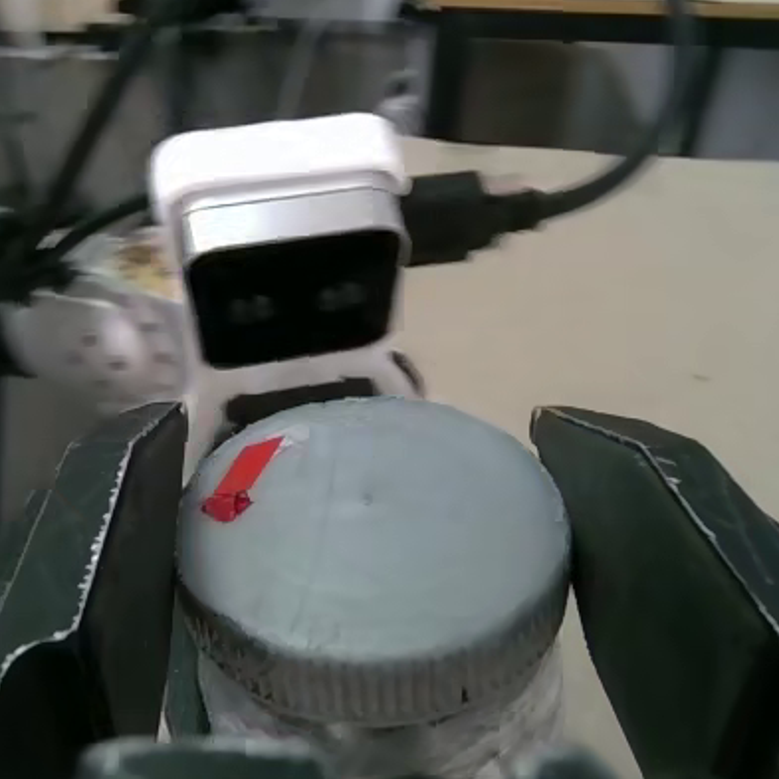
Please work out how wide the grey lid is. Measure in centimetres. Answer: Edge to edge, the grey lid spans 4.2cm.
Depth reading at the grey lid? Measure in centimetres. Answer: The grey lid appears at a camera distance of 7.9cm.
